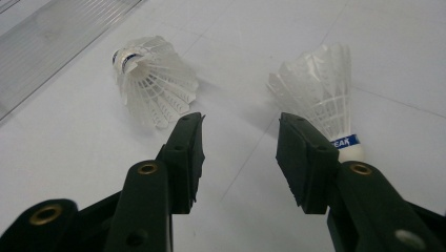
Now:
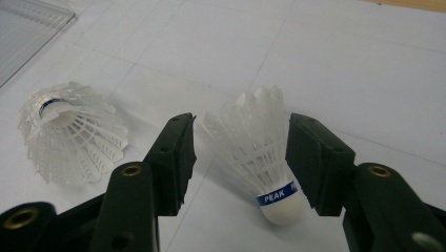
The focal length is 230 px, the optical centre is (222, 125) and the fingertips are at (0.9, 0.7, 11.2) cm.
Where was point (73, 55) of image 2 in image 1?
[145, 26]
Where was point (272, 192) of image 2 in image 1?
[338, 140]
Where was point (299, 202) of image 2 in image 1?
[361, 152]
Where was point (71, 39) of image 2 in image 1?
[143, 14]
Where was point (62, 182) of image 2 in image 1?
[139, 122]
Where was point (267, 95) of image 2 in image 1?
[341, 50]
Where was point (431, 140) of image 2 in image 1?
out of view
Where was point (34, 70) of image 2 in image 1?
[111, 37]
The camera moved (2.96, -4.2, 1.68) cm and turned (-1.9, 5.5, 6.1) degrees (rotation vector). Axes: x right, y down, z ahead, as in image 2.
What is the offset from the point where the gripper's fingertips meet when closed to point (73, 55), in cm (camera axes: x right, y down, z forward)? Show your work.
Same point in image 1: (145, 26)
Lens distortion: small
Corrected for the turn = (145, 26) rotated by (1.9, -5.5, -6.1) degrees = (107, 23)
Shift in x = 107 - 73 = 34 px
Pixels from centre = 107 - 222 = -115 px
Depth = (focal length × move right - pixels from centre × move ahead) / shift = (230 × 2.96 - (-115) × 1.68) / 34 = (680.8 - (-193.2)) / 34 = 874 / 34 = 25.7 cm
Right of the camera ≈ -16.9 cm
Down from the camera ≈ -8.0 cm
From the fingertips = (right, down, depth) - fingertips = (-16.9, -8.0, 25.7) - (0.9, 0.7, 11.2) = (-17.8, -8.7, 14.5) cm
Would the fingertips close on that exact spot? no
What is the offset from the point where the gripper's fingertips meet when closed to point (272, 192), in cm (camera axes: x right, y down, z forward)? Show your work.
Same point in image 1: (338, 140)
Lens distortion: small
Corrected for the turn = (338, 140) rotated by (1.9, -5.5, -6.1) degrees = (312, 121)
Shift in y = 121 - 192 = -71 px
Pixels from centre = 121 - 125 = -4 px
Depth = (focal length × move down - pixels from centre × move ahead) / shift = (230 × (-4.2) - (-4) × 1.68) / (-71) = (-966 - (-6.72)) / (-71) = -959.28 / (-71) = 13.5 cm
Right of the camera = (x - centre x) × depth / focal length = (272 - 222) × 13.5 / 230 = 2.9 cm
Down from the camera = (y - centre y) × depth / focal length = (192 - 125) × 13.5 / 230 = 3.9 cm
From the fingertips = (right, down, depth) - fingertips = (2.9, 3.9, 13.5) - (0.9, 0.7, 11.2) = (2.0, 3.2, 2.3) cm
Would the fingertips close on that exact spot? no
